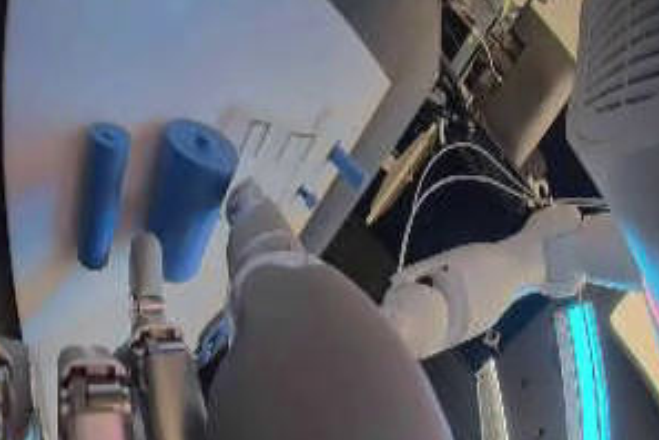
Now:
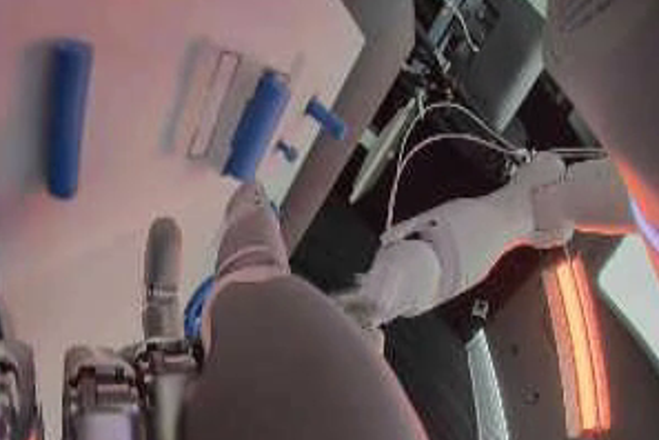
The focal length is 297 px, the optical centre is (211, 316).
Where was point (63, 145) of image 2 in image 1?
[98, 225]
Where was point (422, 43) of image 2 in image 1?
[446, 73]
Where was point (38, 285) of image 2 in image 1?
[66, 331]
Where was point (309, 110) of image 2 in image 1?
[330, 156]
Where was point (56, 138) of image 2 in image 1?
[92, 219]
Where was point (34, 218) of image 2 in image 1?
[66, 277]
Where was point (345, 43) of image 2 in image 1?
[369, 90]
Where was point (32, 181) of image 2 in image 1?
[66, 247]
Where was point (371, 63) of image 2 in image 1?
[394, 105]
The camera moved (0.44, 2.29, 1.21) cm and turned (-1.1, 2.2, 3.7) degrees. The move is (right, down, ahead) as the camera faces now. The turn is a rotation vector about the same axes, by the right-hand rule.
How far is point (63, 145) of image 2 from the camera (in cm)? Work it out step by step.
Match in image 1: (98, 225)
Lens distortion: too large to triangulate
Depth by eye ≈ 9.4 cm
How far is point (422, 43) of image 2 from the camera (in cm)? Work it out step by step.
Match in image 1: (446, 73)
Lens distortion: too large to triangulate
Depth by eye ≈ 55.1 cm
